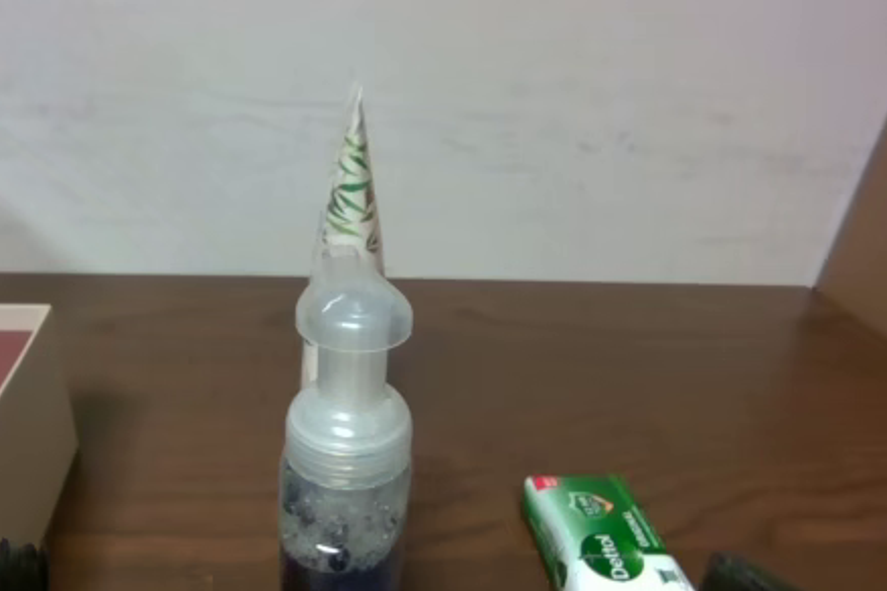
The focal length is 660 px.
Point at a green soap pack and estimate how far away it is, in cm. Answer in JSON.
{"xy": [620, 583], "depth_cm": 28.3}
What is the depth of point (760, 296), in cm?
64.8
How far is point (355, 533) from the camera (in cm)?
19.7
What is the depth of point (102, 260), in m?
0.59
